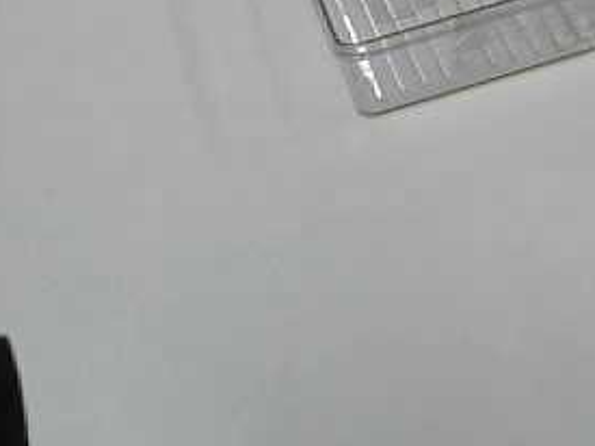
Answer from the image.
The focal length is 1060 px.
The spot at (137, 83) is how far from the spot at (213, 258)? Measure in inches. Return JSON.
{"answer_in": 4.3}
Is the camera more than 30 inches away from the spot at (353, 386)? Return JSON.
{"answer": false}
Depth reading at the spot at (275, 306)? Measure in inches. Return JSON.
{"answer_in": 16.6}
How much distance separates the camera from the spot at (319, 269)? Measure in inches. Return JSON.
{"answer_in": 16.9}
